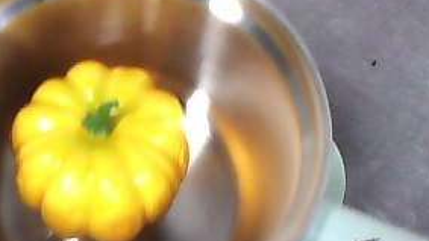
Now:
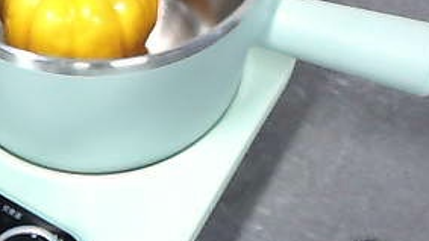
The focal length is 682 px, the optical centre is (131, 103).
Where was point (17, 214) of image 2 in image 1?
out of view
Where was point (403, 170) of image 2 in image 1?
out of view
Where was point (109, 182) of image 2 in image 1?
out of view
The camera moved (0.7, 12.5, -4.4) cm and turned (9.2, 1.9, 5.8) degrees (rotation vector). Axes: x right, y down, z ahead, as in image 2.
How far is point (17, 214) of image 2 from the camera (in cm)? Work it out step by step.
In image 1: out of view, so can't triangulate
Depth ≈ 31.1 cm
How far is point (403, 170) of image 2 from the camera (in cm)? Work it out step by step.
In image 1: out of view, so can't triangulate
Depth ≈ 39.1 cm
